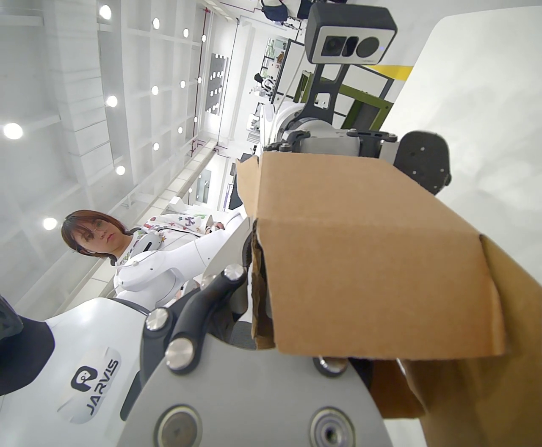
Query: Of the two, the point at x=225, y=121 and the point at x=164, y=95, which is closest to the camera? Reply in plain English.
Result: Measured from the camera, the closer of the point at x=225, y=121 and the point at x=164, y=95 is the point at x=164, y=95.
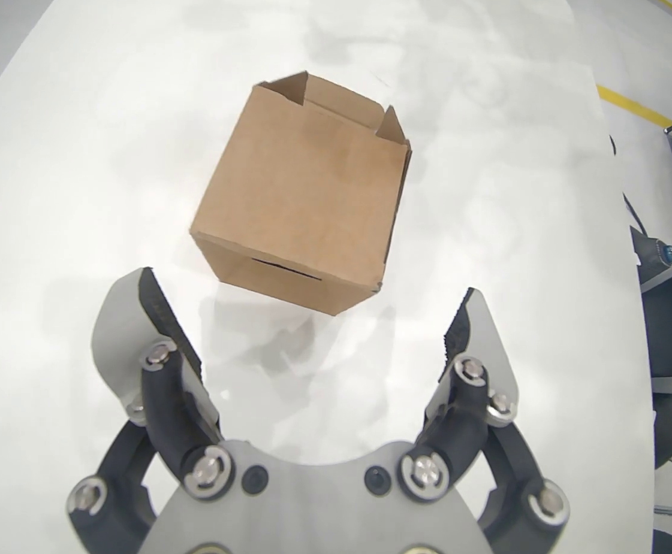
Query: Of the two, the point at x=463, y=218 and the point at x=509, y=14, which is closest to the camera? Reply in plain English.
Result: Measured from the camera, the closer of the point at x=463, y=218 and the point at x=509, y=14 is the point at x=463, y=218.
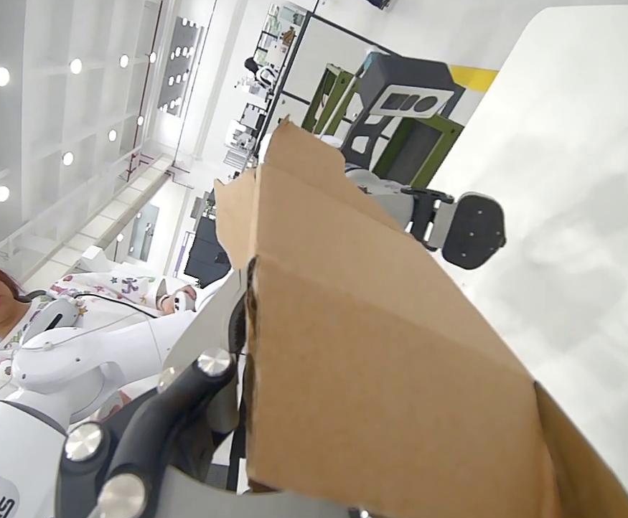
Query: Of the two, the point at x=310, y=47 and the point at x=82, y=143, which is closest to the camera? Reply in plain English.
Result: Measured from the camera, the closer of the point at x=310, y=47 and the point at x=82, y=143 is the point at x=310, y=47.
